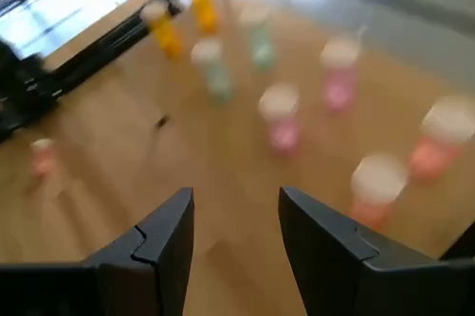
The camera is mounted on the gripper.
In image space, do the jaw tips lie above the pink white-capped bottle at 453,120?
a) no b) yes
a
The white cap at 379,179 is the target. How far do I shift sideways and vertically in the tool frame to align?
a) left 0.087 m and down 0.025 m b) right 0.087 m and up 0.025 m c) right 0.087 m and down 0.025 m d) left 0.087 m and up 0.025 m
c
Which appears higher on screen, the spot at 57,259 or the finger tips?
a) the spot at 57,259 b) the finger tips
b
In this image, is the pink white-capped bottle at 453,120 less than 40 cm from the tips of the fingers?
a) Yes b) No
a
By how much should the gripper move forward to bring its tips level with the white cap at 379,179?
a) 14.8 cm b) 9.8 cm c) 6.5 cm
c
